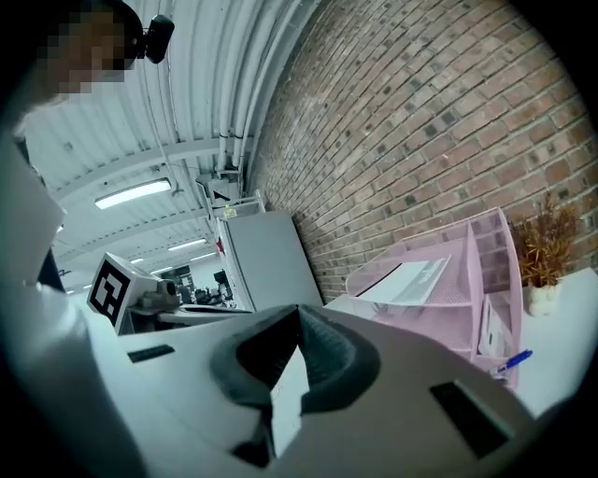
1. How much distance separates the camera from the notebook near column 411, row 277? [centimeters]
23.0 centimeters from the camera.
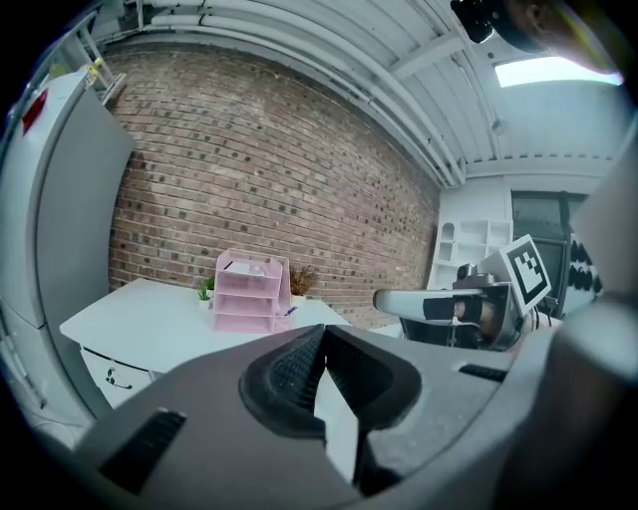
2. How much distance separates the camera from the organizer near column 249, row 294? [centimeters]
49.3 centimeters from the camera.
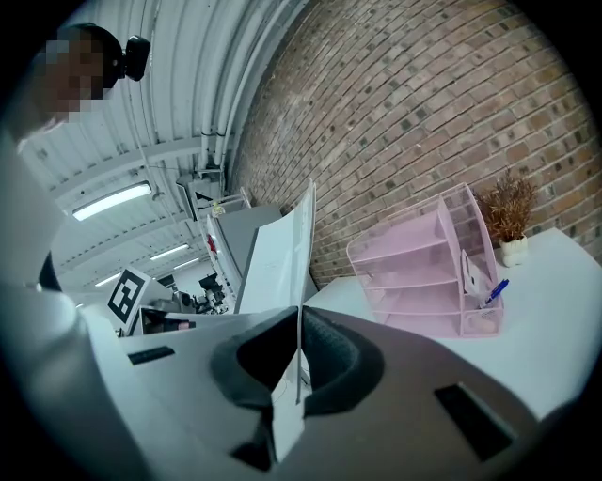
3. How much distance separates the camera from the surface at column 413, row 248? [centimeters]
21.4 centimeters from the camera.
